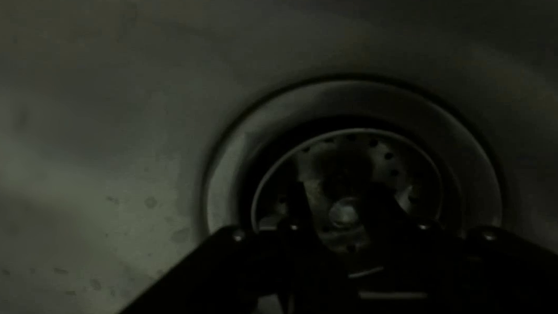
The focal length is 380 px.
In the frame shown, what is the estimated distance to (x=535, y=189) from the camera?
0.458ft

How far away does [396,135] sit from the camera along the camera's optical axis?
0.144 meters

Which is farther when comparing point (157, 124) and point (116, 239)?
point (116, 239)

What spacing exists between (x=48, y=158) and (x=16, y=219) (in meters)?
0.037

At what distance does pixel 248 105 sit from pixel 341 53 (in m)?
0.038

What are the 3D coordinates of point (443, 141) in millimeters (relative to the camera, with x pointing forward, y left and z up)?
(143, -60, 6)

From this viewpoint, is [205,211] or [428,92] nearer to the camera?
[428,92]

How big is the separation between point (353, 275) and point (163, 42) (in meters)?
0.127

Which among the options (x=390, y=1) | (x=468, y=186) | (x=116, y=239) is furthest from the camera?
(x=116, y=239)

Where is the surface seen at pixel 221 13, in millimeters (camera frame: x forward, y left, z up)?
(131, 20, 49)

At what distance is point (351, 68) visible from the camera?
133 mm

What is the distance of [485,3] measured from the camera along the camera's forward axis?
12.2 centimetres

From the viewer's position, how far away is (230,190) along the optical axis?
15.6 centimetres

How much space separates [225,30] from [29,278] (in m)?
0.151

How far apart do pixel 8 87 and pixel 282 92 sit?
0.109 metres

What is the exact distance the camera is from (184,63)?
0.455 ft

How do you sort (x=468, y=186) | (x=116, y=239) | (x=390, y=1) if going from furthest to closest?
1. (x=116, y=239)
2. (x=468, y=186)
3. (x=390, y=1)

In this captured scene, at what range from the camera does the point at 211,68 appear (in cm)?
13.8

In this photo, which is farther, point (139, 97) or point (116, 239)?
point (116, 239)

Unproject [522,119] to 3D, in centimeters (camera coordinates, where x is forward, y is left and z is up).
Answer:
(13.2, -8.1, 1.2)

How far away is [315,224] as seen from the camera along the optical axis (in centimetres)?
16.9

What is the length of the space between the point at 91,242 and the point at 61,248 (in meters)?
0.016

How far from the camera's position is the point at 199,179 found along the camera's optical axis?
15.4 cm
